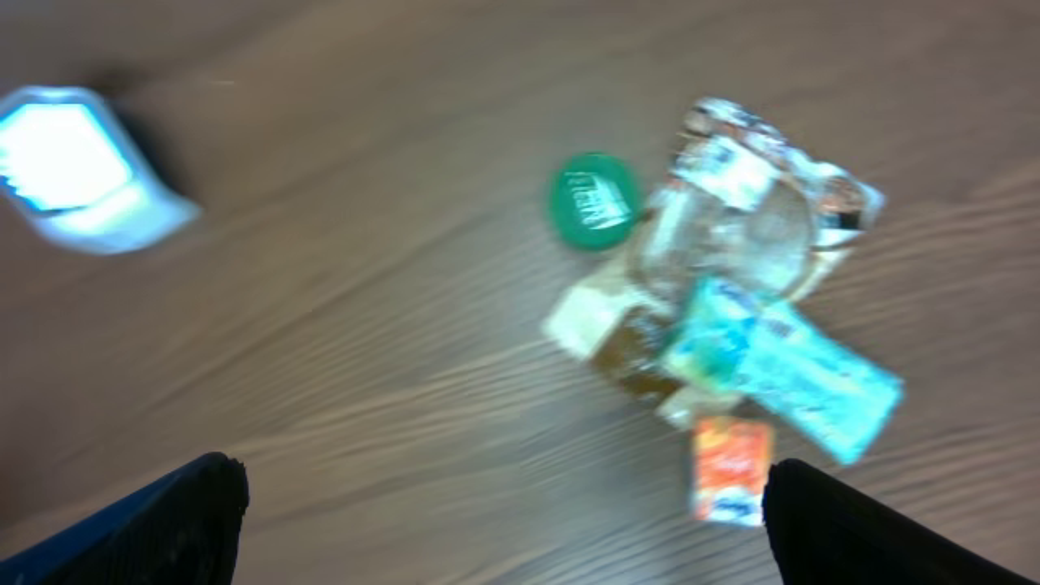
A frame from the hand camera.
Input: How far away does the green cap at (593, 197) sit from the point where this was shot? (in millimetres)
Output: 352 millimetres from the camera.
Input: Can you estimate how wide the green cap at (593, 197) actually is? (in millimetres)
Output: Around 59 millimetres across.
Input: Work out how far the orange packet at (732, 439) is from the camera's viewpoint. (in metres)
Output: I'd estimate 0.39 metres.
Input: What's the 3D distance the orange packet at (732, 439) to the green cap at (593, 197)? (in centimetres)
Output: Around 21 centimetres, point to point.
